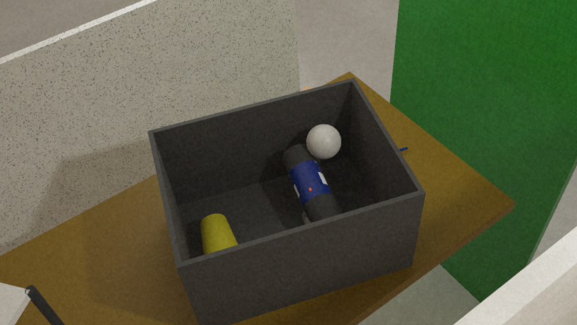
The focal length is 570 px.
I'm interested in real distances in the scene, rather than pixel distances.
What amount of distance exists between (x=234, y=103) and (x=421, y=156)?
2.008 feet

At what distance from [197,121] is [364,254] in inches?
14.99

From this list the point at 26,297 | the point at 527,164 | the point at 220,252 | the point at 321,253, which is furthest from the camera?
the point at 527,164

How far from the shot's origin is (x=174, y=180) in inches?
44.66

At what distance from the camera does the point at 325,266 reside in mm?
969

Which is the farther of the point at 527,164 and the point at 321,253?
the point at 527,164

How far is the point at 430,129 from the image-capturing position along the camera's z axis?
156.1 centimetres

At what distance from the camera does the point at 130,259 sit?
43.91 inches

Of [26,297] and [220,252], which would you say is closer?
[26,297]

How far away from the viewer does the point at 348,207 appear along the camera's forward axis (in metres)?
1.162

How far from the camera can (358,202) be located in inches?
46.01

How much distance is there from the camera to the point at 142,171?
158.2cm

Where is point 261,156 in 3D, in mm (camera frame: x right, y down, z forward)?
(-55, -13, 1161)

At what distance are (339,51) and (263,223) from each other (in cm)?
165.5

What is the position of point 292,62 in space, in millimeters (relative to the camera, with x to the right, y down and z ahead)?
(11, -293, 1672)

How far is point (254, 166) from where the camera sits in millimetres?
1176

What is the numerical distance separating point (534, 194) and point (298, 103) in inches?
25.24

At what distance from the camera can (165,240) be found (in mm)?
1140

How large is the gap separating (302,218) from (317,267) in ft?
0.652

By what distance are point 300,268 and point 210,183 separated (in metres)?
0.316

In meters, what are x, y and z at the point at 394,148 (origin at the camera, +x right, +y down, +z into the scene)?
(0.180, -0.023, 0.968)

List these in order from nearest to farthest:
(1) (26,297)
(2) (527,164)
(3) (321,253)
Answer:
(1) (26,297), (3) (321,253), (2) (527,164)

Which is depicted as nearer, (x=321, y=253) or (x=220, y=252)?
(x=220, y=252)
